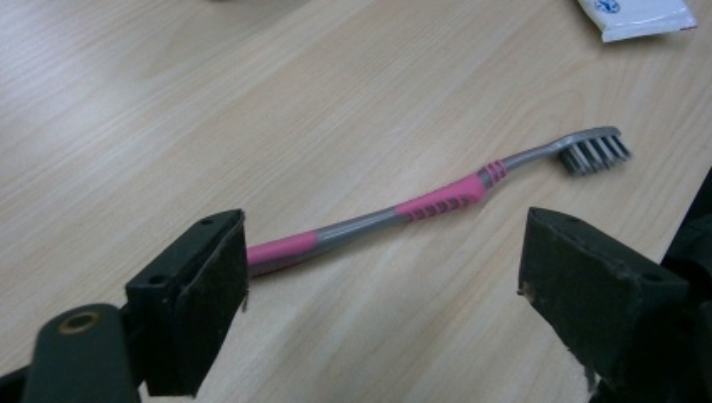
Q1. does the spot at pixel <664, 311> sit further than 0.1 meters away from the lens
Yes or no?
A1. no

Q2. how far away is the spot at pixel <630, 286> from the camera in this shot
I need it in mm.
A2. 63 millimeters

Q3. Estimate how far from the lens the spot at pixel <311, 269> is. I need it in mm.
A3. 141 millimeters

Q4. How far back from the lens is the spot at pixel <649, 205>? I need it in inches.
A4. 6 inches

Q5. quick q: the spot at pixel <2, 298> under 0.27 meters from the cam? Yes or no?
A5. yes

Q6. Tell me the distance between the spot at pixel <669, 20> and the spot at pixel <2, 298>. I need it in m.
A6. 0.32 meters

